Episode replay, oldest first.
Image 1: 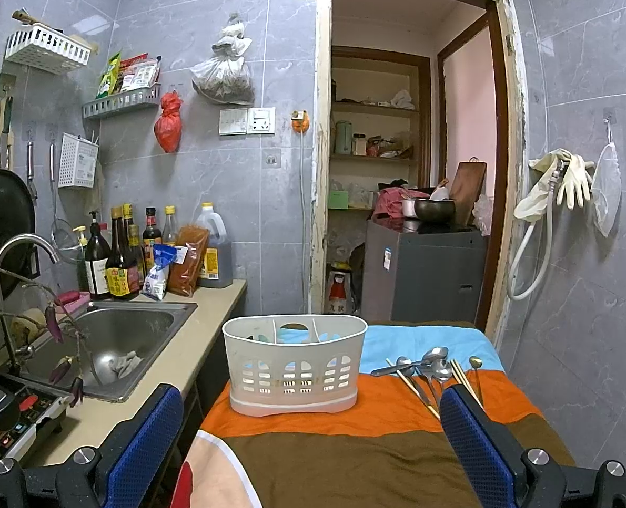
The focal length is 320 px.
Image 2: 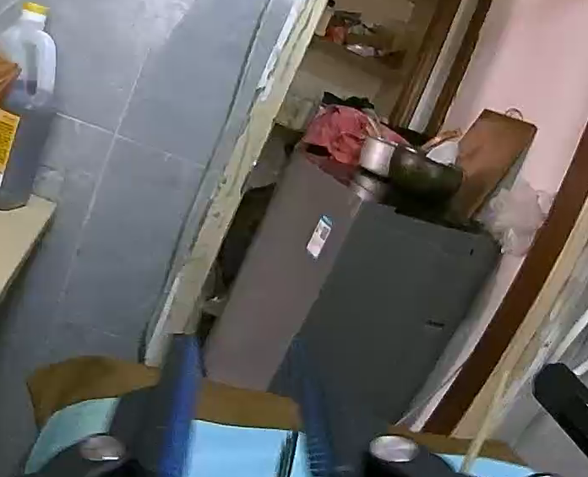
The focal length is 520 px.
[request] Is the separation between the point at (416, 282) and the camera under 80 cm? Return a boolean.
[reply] False
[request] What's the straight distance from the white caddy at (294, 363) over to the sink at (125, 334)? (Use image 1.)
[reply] 63.1 cm.
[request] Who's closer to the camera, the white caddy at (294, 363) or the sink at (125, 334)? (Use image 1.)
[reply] The white caddy.
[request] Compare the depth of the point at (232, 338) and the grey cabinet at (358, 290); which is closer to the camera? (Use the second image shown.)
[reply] The grey cabinet at (358, 290).
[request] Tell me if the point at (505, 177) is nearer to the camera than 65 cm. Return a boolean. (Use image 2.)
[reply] False
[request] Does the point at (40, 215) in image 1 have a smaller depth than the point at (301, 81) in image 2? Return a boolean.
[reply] True
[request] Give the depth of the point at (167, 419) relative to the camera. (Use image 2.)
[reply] 9.0 cm.
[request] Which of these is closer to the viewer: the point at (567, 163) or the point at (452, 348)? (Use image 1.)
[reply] The point at (452, 348).
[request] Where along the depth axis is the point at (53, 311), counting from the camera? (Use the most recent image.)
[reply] 72.6 cm.
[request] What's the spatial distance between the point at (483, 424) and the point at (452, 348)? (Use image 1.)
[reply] 59.1 cm.
